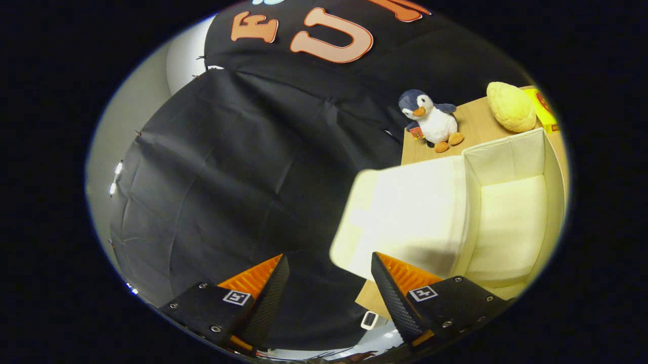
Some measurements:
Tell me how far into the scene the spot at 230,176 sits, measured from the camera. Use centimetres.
It's roughly 57.7 centimetres from the lens.

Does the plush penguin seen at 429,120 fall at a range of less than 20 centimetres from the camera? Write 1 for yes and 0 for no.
0

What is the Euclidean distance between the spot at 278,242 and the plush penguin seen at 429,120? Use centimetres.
Somewhere around 70.5 centimetres.

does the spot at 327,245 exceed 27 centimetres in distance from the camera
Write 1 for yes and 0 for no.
1

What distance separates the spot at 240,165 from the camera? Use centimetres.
60.3 centimetres.

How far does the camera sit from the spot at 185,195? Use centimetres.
It's about 48.4 centimetres away.

